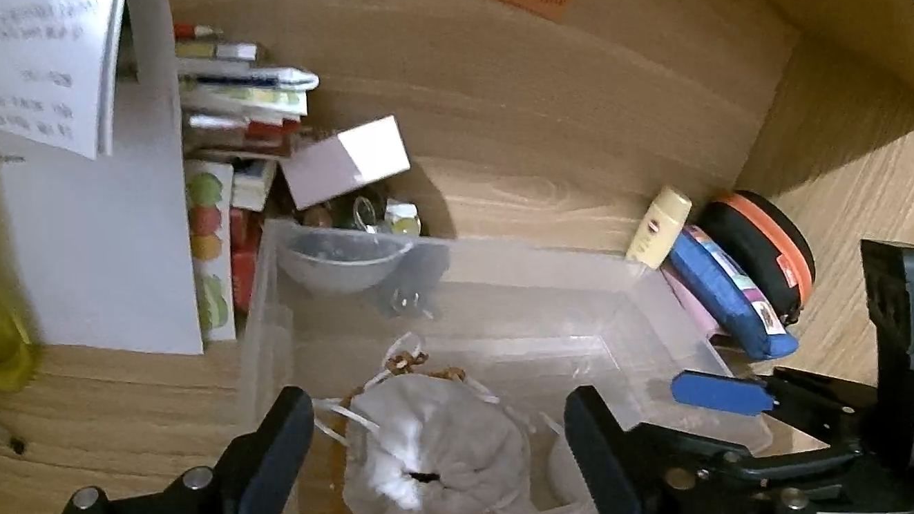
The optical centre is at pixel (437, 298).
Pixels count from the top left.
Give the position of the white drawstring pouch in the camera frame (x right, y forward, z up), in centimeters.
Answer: [0.0, 13.4, -5.9]
